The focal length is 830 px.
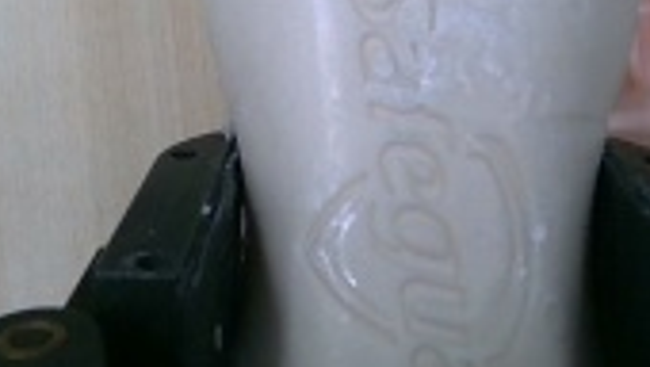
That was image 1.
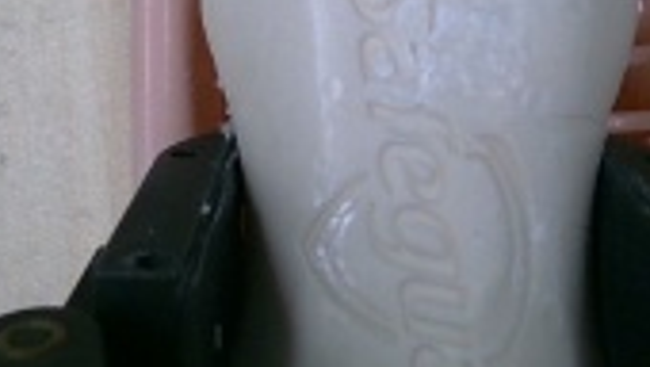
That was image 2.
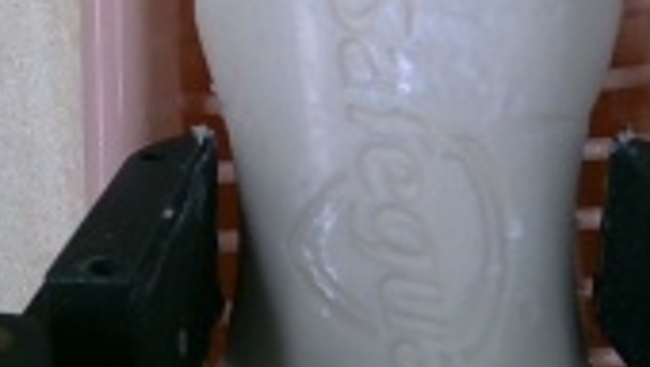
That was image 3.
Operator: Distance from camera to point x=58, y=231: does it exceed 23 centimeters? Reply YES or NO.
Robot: NO.
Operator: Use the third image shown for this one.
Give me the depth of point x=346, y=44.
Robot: 7.5 centimeters.
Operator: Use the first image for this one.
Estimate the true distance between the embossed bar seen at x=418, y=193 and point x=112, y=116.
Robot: 12.3 centimeters.
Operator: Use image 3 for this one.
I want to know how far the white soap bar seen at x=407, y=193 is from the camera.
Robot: 7.4 centimeters.
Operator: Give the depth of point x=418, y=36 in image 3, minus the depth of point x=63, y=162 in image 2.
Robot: -6.8 centimeters.
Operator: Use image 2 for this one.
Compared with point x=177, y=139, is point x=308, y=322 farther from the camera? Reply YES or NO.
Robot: NO.
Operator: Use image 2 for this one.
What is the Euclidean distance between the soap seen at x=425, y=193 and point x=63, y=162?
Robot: 8.9 centimeters.
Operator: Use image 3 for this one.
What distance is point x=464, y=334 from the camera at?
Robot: 7.3 centimeters.
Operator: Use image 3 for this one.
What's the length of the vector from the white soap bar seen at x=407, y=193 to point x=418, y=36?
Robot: 1.4 centimeters.
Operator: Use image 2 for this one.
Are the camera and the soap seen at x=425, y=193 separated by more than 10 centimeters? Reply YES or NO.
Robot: NO.
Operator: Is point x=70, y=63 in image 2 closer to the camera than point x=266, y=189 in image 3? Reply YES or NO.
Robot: NO.
